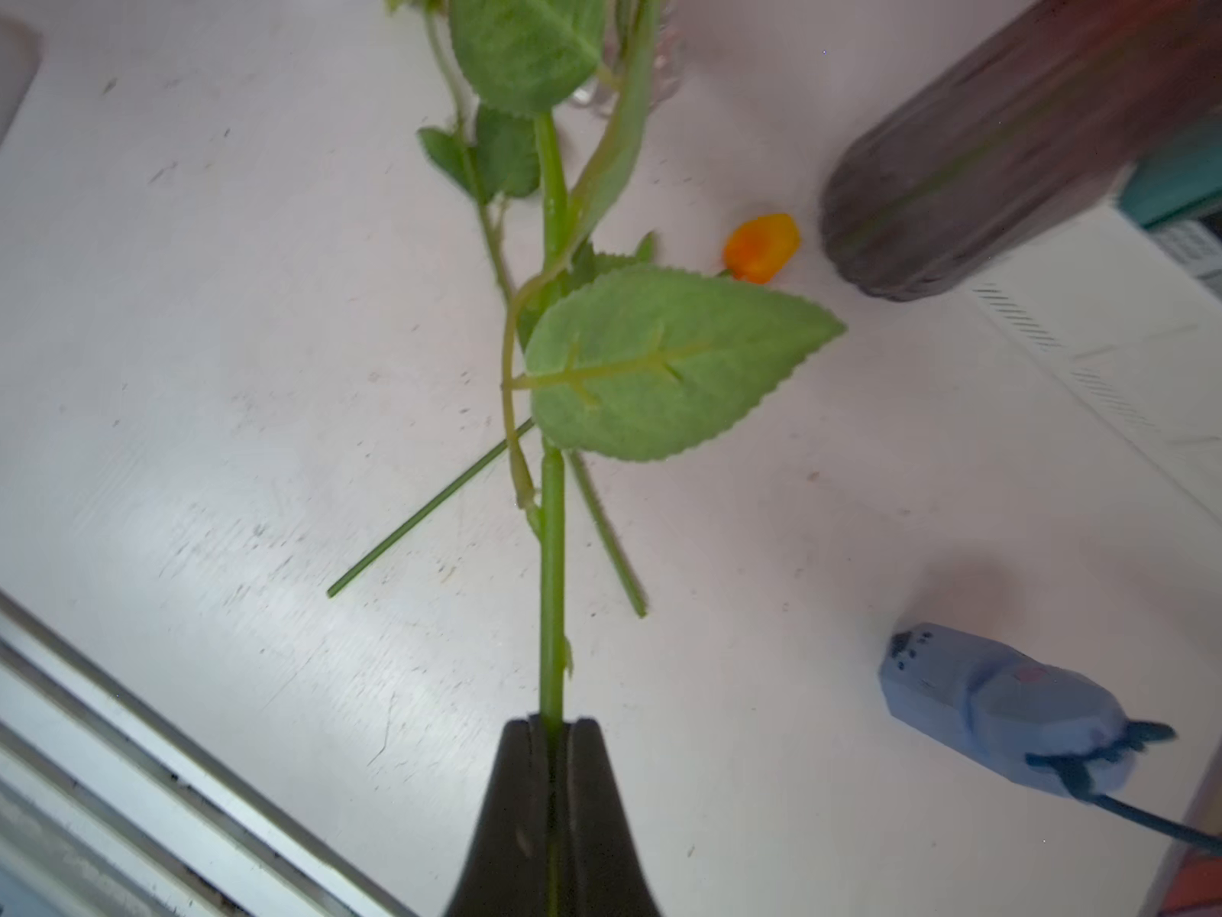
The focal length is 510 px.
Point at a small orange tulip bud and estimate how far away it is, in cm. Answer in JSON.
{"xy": [761, 246], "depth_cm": 30.2}
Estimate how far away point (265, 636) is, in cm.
28.5
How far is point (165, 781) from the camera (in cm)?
27.4
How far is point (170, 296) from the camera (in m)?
0.29
